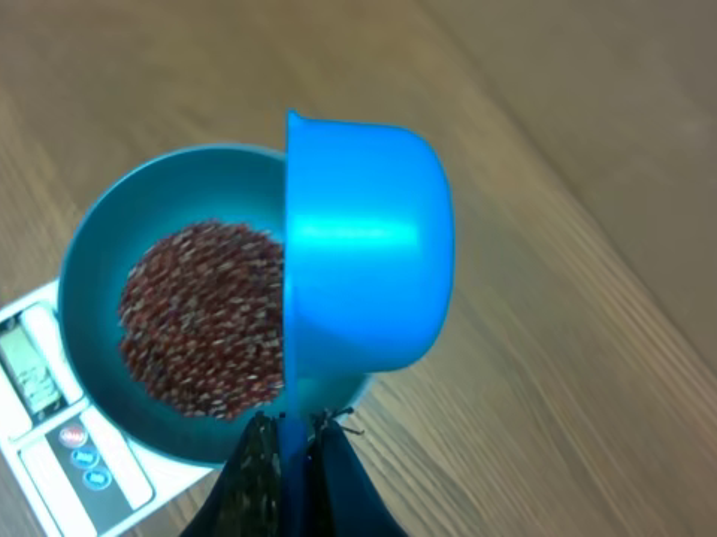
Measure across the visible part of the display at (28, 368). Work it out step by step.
True size ≈ 5.3 cm
Edges: (9, 330), (47, 406)
Size in the image = √((47 - 9)² + (406 - 330)²) = 85 px
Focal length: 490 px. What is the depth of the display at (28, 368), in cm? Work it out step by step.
Distance = focal length · true size / size in the image = 490 · 5.3 / 85 = 30.6 cm
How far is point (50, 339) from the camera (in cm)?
29.9
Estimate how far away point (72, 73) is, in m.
0.37
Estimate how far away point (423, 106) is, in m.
0.43
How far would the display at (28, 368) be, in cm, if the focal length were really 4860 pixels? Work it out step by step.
Distance = focal length · true size / size in the image = 4860 · 5.3 / 85 = 303.0 cm
